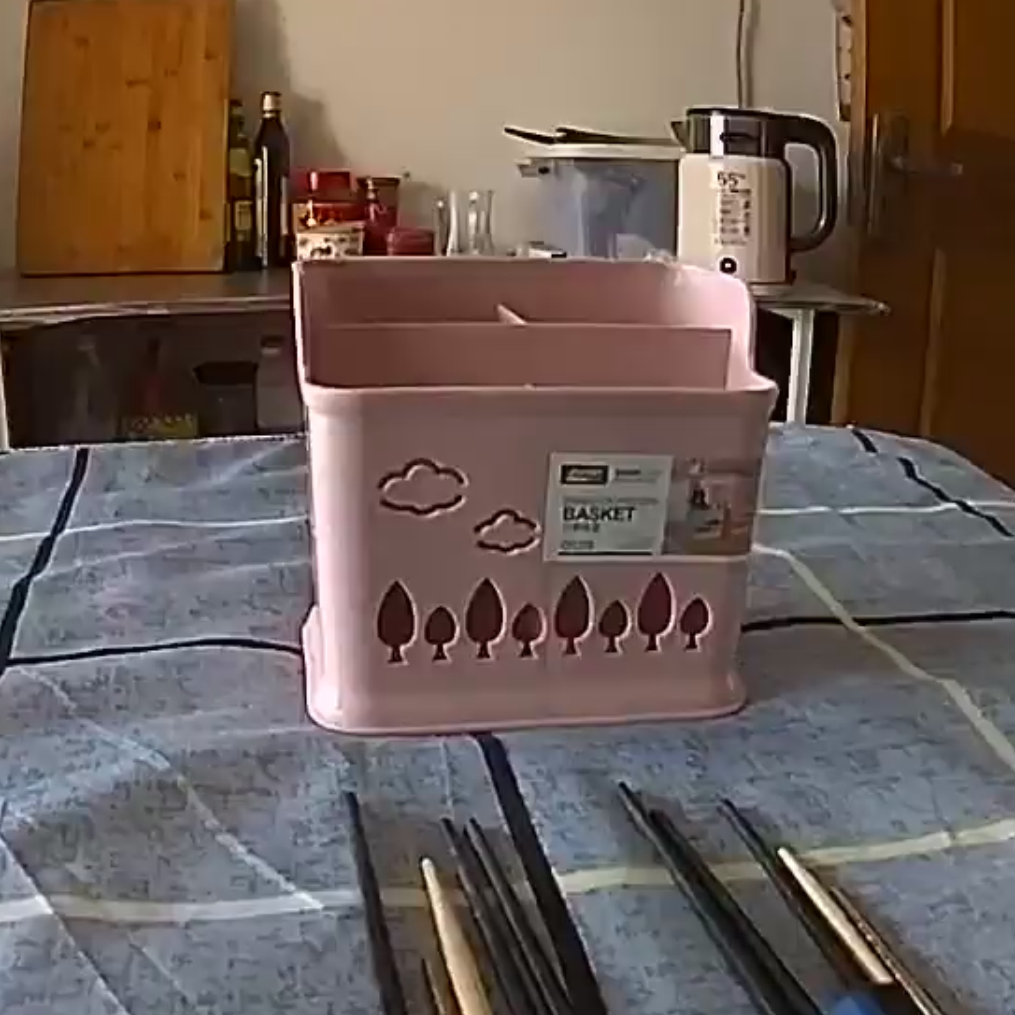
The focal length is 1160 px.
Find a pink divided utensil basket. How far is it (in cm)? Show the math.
Pixel: (537, 438)
Opposite edges: (311, 497), (758, 488)
Size in the image = √((758 − 311)² + (497 − 488)²) = 447 px
Real size ≈ 14.0 cm
Distance from the camera = focal length × real size ÷ size in the image = 1160 × 14.0 ÷ 447 = 36.3 cm
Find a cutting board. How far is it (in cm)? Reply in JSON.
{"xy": [131, 68], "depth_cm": 149.0}
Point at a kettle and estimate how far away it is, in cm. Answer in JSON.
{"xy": [735, 185], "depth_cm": 127.6}
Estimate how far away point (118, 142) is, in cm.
152.3
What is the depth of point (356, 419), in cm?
32.8
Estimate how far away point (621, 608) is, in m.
0.36
